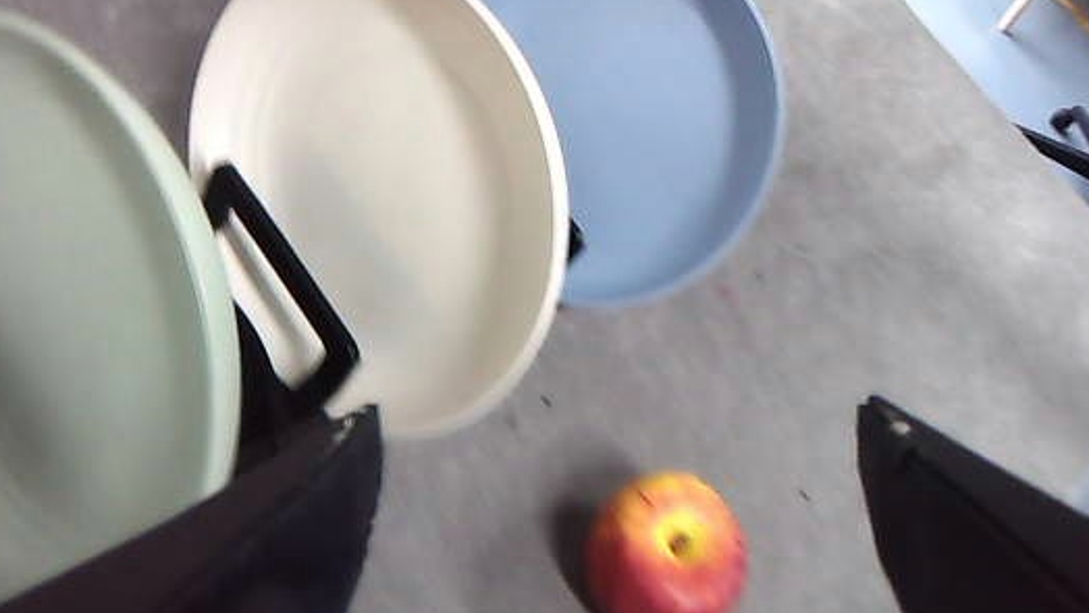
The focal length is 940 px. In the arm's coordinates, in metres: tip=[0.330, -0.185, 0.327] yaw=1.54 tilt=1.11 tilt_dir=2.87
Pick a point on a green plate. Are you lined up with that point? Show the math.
Green plate: pixel (59, 306)
Where the gripper would land, going straight down: below the picture
Offset right in the picture ≈ -0.114 m
Offset up in the picture ≈ 0.130 m
Picture right, in the arm's axes = (cos(yaw), sin(yaw)) = (cos(1.54), sin(1.54)) = (0.031, 1.000)
Picture up, in the arm's axes = (-sin(yaw), cos(yaw)) = (-1.000, 0.031)
Move = offset right · picture right + offset up · picture up = -0.114 · (0.031, 1.000) + 0.130 · (-1.000, 0.031) = (-0.134, -0.110) m
Target = tip + move = (0.330, -0.185) + (-0.134, -0.110) = (0.196, -0.295) m
Length of the move = √((-0.134)² + (-0.110)²) = 0.173 m
Lined up (within 0.02 m)? 0.173 ≥ 0.02, so no
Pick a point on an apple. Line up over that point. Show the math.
Apple: pixel (663, 555)
Where the gripper would land, going straight down: below the picture
Offset right in the picture ≈ 0.141 m
Offset up in the picture ≈ 0.097 m
Picture right, in the arm's axes = (cos(yaw), sin(yaw)) = (cos(1.54), sin(1.54)) = (0.031, 1.000)
Picture up, in the arm's axes = (-sin(yaw), cos(yaw)) = (-1.000, 0.031)
Move = offset right · picture right + offset up · picture up = 0.141 · (0.031, 1.000) + 0.097 · (-1.000, 0.031) = (-0.093, 0.144) m
Target = tip + move = (0.330, -0.185) + (-0.093, 0.144) = (0.237, -0.041) m
Length of the move = √((-0.093)² + 0.144²) = 0.171 m
Lined up before moving (within 0.02 m)? 0.171 ≥ 0.02, so no
